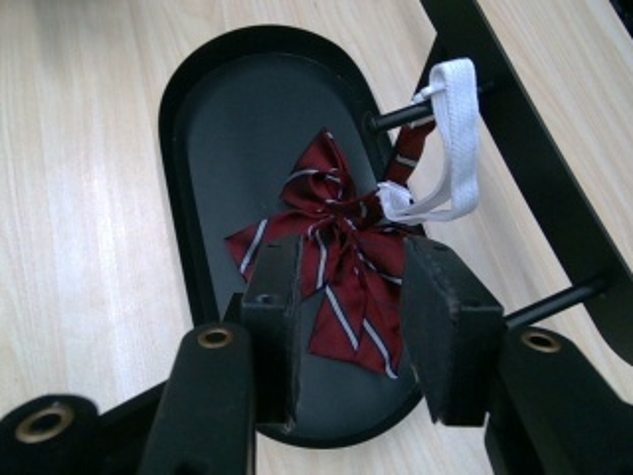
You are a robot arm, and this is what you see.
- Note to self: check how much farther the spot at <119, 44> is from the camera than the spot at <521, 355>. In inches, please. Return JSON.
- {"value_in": 11.3}
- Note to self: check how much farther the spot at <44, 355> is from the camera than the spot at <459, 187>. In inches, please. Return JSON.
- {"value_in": 5.6}
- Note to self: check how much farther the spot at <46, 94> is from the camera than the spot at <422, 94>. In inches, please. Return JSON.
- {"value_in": 8.2}
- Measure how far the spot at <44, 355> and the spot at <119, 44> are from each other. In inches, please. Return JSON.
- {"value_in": 9.8}
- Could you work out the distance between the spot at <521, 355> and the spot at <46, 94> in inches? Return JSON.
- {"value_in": 15.3}
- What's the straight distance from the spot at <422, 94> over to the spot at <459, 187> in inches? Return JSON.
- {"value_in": 1.2}
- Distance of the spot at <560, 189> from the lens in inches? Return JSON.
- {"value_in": 4.7}
